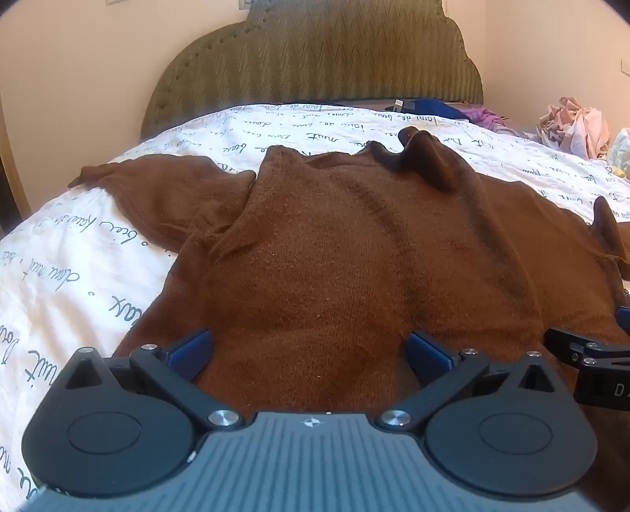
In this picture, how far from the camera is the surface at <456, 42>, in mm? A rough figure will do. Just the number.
1216

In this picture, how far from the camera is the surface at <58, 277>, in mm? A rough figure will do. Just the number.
156

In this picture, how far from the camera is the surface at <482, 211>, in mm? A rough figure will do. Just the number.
223

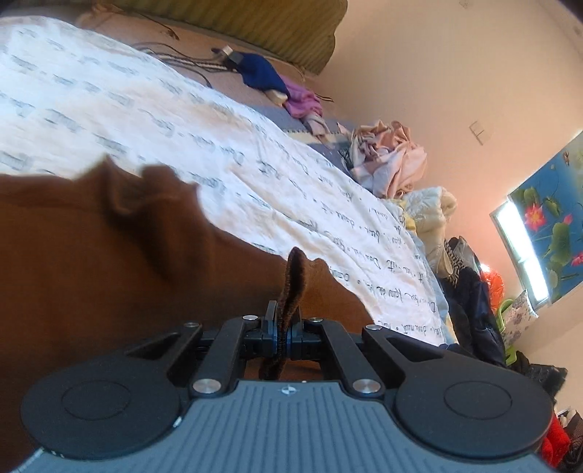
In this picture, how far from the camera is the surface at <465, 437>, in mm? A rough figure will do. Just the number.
36

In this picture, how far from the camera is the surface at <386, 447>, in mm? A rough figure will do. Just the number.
40

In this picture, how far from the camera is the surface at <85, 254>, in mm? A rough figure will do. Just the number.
157

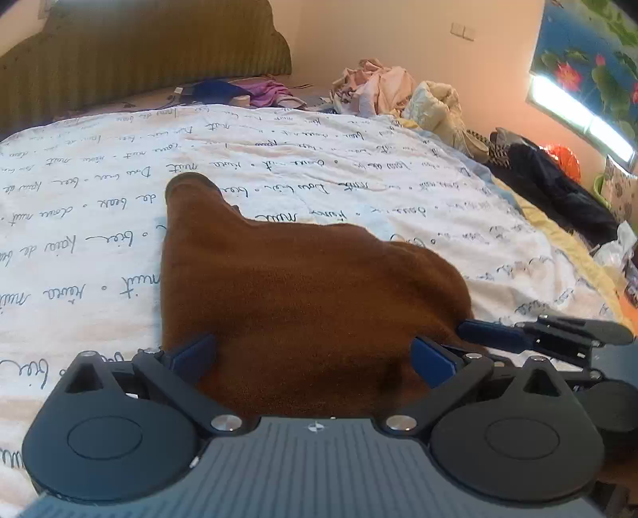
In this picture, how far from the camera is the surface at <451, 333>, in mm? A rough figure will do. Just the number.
191

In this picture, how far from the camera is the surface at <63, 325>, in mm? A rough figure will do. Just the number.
148

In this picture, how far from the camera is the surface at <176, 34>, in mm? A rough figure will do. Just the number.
865

